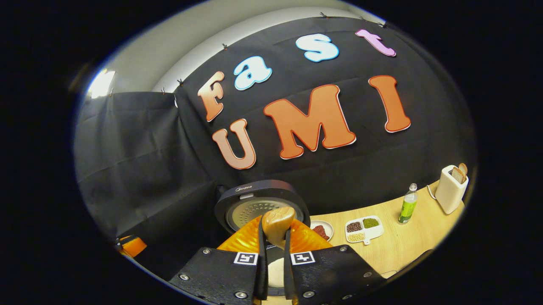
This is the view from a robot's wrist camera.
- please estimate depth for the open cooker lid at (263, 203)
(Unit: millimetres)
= 283
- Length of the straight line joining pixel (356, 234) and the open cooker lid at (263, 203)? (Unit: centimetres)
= 44.5
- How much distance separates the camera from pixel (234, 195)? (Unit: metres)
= 0.261
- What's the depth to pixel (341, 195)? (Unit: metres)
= 0.618
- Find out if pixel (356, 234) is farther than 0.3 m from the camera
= yes
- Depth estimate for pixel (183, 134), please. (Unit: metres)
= 0.912
